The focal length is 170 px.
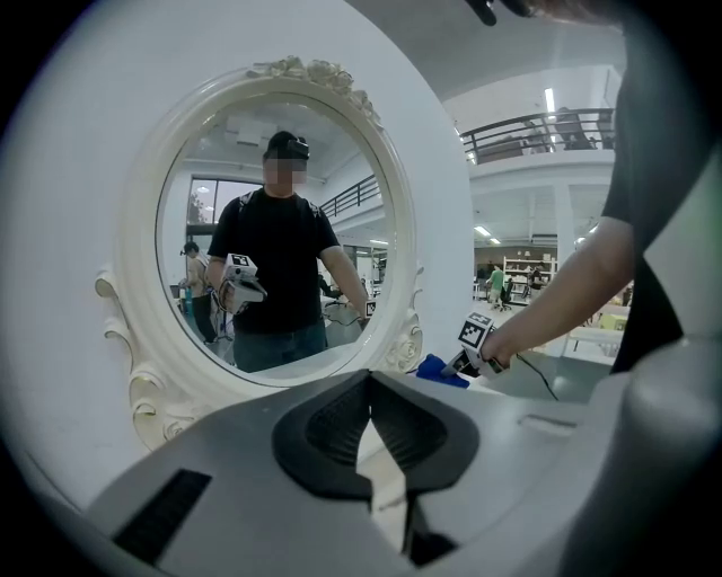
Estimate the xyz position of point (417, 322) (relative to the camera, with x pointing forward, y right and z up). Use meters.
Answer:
(0.481, 0.160, -0.100)

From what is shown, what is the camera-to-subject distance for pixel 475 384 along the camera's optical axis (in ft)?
1.651

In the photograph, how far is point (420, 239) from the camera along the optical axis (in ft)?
1.530

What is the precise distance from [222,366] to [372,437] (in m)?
0.299

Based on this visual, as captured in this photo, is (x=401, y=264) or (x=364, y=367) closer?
(x=364, y=367)

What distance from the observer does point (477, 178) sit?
2.119 metres

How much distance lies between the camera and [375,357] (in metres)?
0.374

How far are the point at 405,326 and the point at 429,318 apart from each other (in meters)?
0.143

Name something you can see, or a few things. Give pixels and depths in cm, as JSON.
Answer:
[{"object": "cloth", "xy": [442, 371], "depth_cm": 42.9}]

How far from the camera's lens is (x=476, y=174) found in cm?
207.6

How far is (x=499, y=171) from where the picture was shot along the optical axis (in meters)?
1.818

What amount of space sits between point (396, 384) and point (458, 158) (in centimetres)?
116.8

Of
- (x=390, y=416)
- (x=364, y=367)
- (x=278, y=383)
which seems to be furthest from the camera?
(x=364, y=367)

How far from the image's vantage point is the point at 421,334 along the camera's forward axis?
1.610 feet

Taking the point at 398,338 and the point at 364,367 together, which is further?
the point at 398,338

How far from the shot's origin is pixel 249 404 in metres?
0.058

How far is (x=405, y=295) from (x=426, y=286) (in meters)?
0.125

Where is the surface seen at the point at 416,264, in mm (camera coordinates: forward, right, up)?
(437, 141, 65)
